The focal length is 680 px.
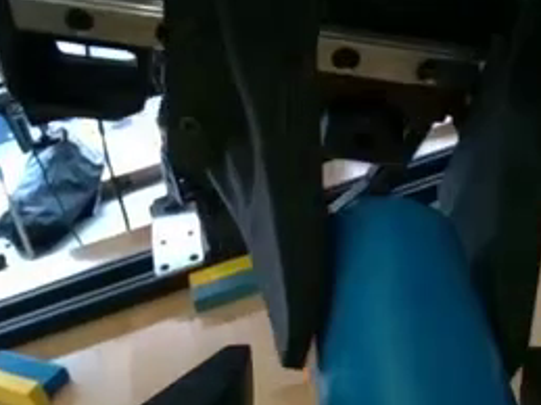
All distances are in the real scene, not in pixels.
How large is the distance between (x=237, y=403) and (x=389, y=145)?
116 millimetres

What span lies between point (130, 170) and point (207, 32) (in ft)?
10.19

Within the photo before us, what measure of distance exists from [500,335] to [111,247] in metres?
0.70

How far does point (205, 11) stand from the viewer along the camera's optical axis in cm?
13.6

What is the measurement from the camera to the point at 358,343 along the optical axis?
9.6cm

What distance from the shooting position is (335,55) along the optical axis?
0.16 m

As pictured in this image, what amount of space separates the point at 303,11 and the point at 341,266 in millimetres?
49

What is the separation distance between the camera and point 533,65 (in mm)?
132

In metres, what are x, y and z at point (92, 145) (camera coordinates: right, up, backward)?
(-0.839, 0.266, -3.309)

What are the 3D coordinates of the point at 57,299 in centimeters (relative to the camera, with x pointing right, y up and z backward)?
(-21.7, -10.0, -69.9)

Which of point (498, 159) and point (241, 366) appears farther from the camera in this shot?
point (498, 159)

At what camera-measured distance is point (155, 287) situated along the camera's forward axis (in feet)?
2.16

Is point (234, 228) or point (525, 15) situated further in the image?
point (234, 228)

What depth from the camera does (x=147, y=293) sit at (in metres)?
0.66

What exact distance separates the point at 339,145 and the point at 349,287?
8.7cm

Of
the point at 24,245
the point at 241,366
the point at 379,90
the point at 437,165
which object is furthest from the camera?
the point at 24,245

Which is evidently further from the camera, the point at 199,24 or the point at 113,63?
the point at 113,63

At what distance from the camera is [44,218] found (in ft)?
9.97

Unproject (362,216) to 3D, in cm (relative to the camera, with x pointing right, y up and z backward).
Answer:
(1.7, -0.3, -12.1)

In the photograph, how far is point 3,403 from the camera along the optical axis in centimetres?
57.6

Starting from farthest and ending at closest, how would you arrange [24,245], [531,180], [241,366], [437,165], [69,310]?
[24,245]
[437,165]
[69,310]
[531,180]
[241,366]

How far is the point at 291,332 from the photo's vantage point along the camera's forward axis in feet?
0.35

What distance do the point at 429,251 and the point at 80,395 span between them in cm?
50.9
